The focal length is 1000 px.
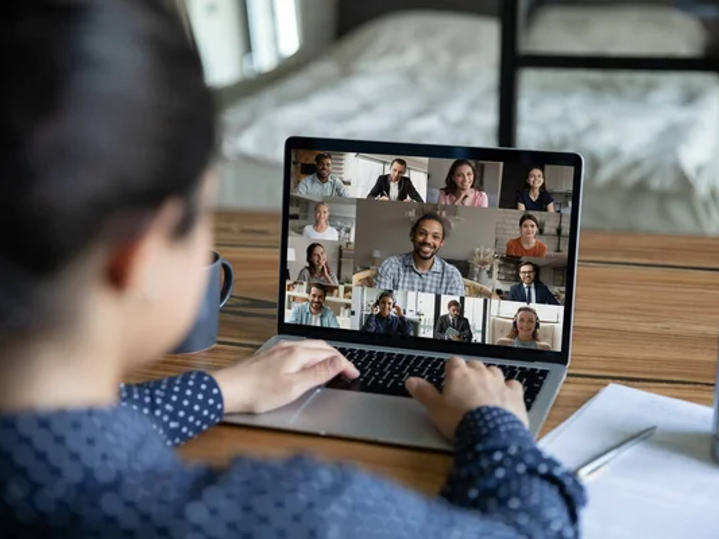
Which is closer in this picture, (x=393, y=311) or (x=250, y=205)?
(x=393, y=311)

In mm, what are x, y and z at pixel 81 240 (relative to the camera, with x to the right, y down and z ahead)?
(-145, -15, 521)

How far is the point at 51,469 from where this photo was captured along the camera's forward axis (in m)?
0.54

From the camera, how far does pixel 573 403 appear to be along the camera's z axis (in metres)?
1.05

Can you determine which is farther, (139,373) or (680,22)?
(680,22)

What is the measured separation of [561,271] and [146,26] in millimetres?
696

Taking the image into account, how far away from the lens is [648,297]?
137 centimetres

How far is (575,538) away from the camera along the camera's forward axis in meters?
0.77

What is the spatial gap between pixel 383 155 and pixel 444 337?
0.23m

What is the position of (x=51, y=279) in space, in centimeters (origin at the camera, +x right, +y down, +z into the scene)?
(-16, 1, 53)

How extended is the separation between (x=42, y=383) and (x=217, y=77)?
3.67 metres

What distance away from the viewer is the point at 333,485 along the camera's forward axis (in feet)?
1.92

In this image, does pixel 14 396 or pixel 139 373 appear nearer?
pixel 14 396

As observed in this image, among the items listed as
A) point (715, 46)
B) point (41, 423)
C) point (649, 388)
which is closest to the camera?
point (41, 423)

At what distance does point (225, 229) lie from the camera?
1709 mm

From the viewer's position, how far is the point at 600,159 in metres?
3.04

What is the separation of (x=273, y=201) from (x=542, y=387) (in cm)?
224

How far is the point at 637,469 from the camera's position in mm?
901

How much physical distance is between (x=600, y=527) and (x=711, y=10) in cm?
300

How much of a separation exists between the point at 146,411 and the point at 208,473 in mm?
388

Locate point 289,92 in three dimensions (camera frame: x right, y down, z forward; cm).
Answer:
(-27, -67, 379)

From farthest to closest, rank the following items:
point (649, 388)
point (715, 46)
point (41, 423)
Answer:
point (715, 46), point (649, 388), point (41, 423)

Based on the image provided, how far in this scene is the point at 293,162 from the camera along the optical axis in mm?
1211
